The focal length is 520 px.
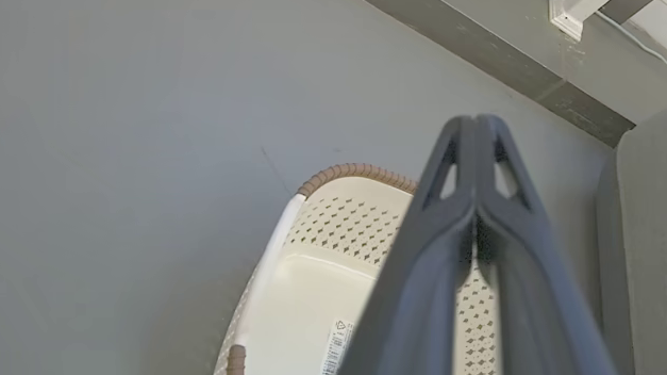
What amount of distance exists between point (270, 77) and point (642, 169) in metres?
0.488

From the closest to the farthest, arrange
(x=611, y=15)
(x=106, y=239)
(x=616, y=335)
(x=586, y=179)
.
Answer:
1. (x=106, y=239)
2. (x=616, y=335)
3. (x=586, y=179)
4. (x=611, y=15)

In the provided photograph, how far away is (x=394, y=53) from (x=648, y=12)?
63.1 centimetres

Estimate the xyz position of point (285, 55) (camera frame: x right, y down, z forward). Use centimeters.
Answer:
(-5.8, -15.9, 64.1)

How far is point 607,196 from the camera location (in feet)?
2.244

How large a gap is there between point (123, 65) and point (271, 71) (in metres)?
0.150

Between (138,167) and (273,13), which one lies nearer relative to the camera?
(138,167)

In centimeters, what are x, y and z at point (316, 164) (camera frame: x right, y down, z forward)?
(-1.8, -2.7, 60.5)

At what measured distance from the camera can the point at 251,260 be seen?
0.540m

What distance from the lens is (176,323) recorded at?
1.634ft

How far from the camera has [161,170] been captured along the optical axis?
537 millimetres

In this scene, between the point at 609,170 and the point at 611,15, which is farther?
the point at 611,15

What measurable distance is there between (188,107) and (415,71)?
0.311m

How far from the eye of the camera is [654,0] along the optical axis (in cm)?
90.9

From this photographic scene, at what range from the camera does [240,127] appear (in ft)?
1.922

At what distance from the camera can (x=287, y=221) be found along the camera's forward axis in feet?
1.275

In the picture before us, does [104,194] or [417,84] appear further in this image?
[417,84]

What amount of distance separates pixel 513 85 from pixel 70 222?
61.0 centimetres

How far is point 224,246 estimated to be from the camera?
21.07 inches

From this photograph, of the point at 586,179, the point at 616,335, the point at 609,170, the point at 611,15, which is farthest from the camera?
the point at 611,15

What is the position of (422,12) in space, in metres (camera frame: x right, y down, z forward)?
(0.124, -0.252, 0.720)

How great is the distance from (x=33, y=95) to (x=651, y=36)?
1.079m

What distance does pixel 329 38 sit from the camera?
680 mm
